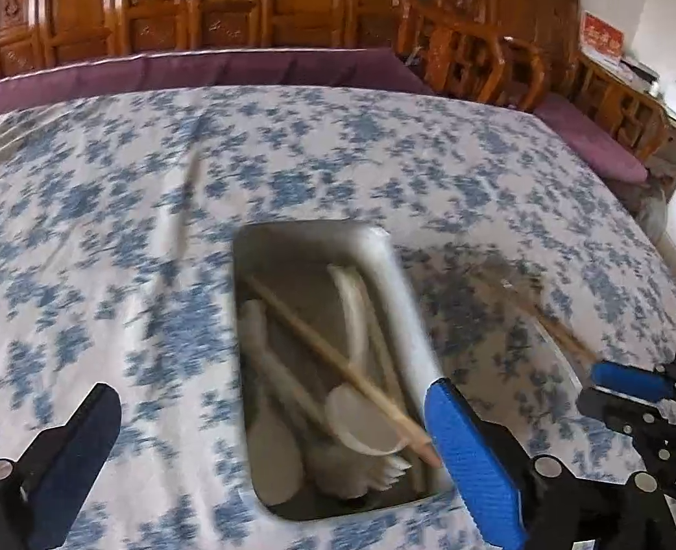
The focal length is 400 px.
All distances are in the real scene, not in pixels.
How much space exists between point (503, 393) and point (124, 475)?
286mm

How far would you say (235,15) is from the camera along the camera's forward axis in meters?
1.00

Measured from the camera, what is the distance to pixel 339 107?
577mm

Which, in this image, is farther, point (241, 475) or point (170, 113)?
point (170, 113)

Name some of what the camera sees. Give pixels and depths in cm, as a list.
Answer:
- grey tray (397,302): 29.1 cm
- blue-flowered tablecloth (93,249): 31.6 cm

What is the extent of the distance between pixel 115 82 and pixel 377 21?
33.02 inches

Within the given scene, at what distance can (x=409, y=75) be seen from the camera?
1039mm

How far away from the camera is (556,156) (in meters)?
0.64

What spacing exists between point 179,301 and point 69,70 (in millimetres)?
1050

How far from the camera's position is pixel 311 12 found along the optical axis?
1.05 metres

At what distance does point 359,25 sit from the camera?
1.11 meters

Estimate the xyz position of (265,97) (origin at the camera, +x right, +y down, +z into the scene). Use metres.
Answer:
(-0.104, -0.274, 0.565)

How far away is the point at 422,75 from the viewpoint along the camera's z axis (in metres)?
1.06

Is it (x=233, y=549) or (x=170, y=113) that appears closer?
(x=233, y=549)

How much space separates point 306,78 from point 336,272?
0.76 meters

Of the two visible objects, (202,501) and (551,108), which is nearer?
(202,501)

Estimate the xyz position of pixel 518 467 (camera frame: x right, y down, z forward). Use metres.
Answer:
(0.043, 0.043, 0.078)

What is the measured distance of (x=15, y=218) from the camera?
0.32m
